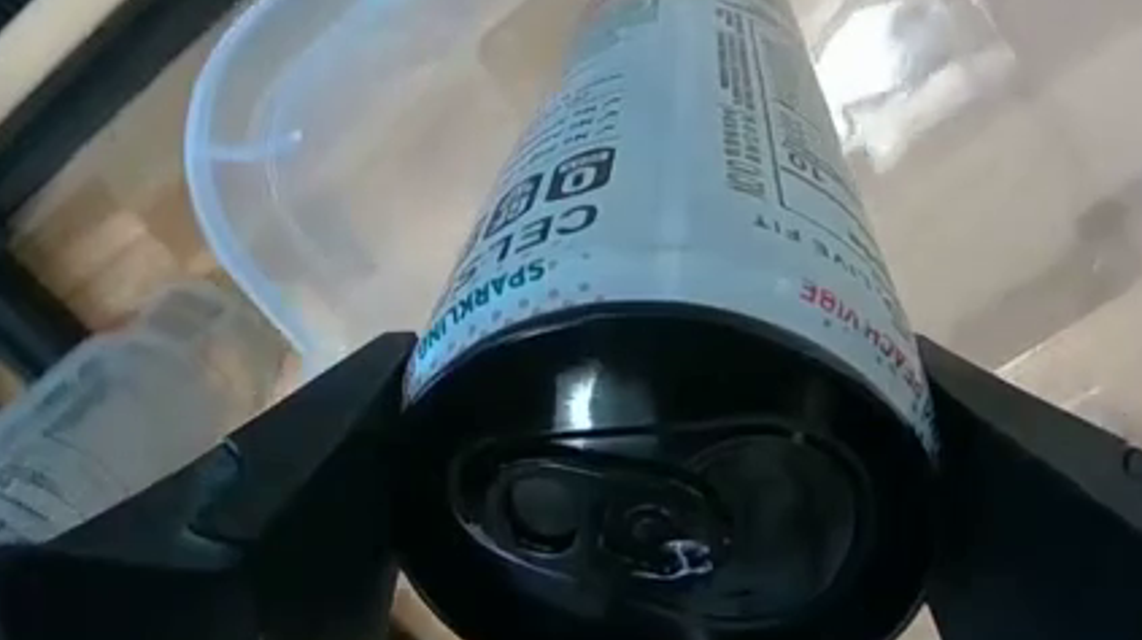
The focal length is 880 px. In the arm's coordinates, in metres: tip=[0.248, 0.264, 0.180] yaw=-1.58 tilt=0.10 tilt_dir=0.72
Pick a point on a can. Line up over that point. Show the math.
Can: pixel (665, 457)
Spot straight below the gripper: (649, 372)
Gap right in the picture ≈ 0.000 m
Gap up in the picture ≈ 0.007 m (measured parallel to the ground, though from here the point appears below the landing spot)
Picture right, in the arm's axes = (cos(yaw), sin(yaw)) = (cos(-1.58), sin(-1.58)) = (-0.009, -1.000)
Picture up, in the arm's axes = (-sin(yaw), cos(yaw)) = (1.000, -0.009)
Move = gap right × picture right + gap up × picture up = 0.000 × (-0.009, -1.000) + 0.007 × (1.000, -0.009) = (0.007, 0.000) m
Target = tip + move = (0.248, 0.264) + (0.007, 0.000) = (0.255, 0.264) m
Length of the move = √(0.007² + 0.000²) = 0.007 m
Lined up to begin with (within 0.02 m)? 0.007 < 0.02, so yes
